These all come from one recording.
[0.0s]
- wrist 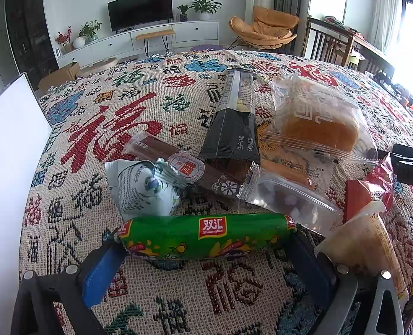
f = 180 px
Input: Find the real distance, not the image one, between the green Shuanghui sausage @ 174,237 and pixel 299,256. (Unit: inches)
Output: 2.5 inches
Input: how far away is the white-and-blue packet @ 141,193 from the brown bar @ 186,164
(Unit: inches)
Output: 1.7 inches
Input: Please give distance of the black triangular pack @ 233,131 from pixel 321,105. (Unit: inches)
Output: 3.2 inches
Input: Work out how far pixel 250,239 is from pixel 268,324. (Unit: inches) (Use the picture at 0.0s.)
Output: 2.2 inches
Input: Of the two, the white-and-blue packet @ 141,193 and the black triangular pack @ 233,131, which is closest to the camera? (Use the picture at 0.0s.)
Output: the white-and-blue packet
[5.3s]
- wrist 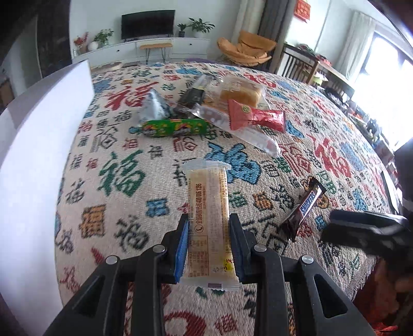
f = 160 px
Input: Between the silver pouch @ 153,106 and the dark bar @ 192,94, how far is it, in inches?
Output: 3.3 inches
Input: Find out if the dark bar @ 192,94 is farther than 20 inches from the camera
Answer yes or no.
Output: no
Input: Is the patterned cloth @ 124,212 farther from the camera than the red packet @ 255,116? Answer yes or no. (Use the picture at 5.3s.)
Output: no
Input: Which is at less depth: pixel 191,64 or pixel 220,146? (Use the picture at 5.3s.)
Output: pixel 220,146
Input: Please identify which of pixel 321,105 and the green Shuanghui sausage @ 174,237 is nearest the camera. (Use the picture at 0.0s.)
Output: the green Shuanghui sausage @ 174,237
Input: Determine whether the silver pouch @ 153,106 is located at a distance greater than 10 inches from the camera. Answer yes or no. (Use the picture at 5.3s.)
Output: no
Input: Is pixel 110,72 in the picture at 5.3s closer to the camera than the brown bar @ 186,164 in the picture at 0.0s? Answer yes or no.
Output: no
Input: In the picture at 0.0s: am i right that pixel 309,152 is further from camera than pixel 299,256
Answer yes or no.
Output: yes
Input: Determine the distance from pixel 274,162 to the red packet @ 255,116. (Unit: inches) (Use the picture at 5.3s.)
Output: 2.7 inches
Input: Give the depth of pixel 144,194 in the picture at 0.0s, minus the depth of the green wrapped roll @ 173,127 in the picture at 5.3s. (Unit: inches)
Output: -4.4 inches
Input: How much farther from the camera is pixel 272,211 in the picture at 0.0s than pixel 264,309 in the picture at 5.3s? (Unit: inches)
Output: 2.4 inches
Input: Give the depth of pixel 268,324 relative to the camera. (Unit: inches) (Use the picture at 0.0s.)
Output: 2.7 inches
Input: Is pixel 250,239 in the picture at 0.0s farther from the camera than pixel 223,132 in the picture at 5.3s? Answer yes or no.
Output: no
